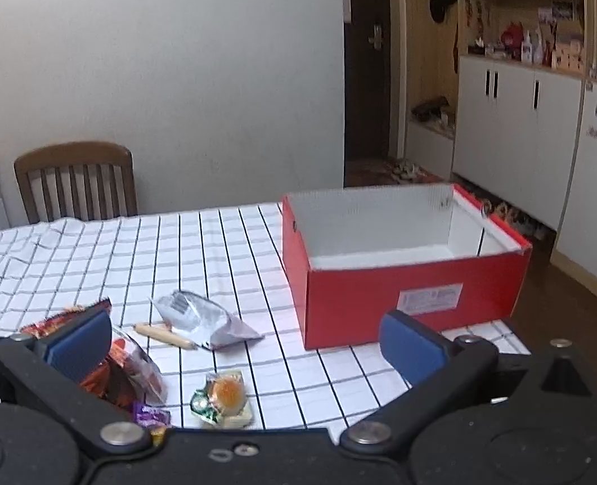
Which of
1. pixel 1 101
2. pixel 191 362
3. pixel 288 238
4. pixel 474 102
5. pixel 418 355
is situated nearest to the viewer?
pixel 418 355

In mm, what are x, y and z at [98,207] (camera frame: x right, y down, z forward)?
(-685, -116, 1322)

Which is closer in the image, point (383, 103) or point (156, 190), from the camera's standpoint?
point (156, 190)

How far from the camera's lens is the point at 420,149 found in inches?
121.56

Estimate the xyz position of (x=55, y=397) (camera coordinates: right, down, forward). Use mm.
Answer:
(-41, 28, 60)

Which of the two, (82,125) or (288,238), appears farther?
(82,125)

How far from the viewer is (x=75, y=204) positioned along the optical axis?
130.1 cm

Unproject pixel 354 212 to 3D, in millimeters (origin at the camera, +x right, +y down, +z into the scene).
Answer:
(83, -44, 623)

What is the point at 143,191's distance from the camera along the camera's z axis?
4.588 feet

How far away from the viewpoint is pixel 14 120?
1133 mm

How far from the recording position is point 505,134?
7.155ft

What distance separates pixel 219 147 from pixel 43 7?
31.16 inches

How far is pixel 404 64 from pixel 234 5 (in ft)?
6.97

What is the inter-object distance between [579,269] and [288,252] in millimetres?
1907

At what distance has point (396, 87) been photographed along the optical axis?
3.13 meters

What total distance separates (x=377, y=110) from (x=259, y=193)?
2.08 m

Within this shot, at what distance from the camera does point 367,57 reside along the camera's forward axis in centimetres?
303.5

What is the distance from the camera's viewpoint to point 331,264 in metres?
0.63

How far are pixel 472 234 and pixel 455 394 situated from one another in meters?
0.57

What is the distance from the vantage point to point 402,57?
2.96m

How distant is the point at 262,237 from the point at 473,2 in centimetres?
250.7

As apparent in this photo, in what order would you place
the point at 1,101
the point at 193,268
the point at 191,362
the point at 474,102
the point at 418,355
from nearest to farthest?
the point at 418,355 < the point at 191,362 < the point at 193,268 < the point at 1,101 < the point at 474,102

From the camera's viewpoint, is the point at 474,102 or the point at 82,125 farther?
the point at 474,102
